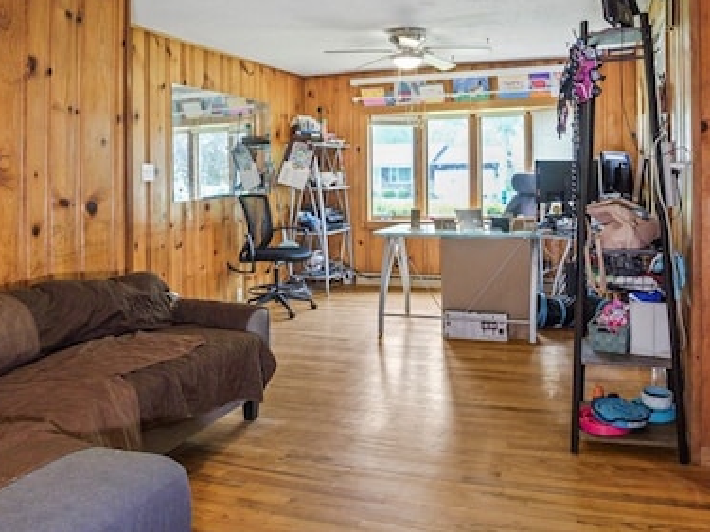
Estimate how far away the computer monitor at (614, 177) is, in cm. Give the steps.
Edge pixels: (616, 151), (616, 196)
True size ~ 35.1 cm
Apparent size = 196 - 151 = 45 px
Focal length ~ 590 px
Distance = focal length * true size / apparent size = 590 * 35.1 / 45 = 460.2 cm
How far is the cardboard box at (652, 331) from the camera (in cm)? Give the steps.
Edge pixels: (648, 300), (649, 357)
True size ~ 24.0 cm
Apparent size = sqrt((649 - 648)**2 + (357 - 300)**2) = 57 px
Distance = focal length * true size / apparent size = 590 * 24.0 / 57 = 248.4 cm
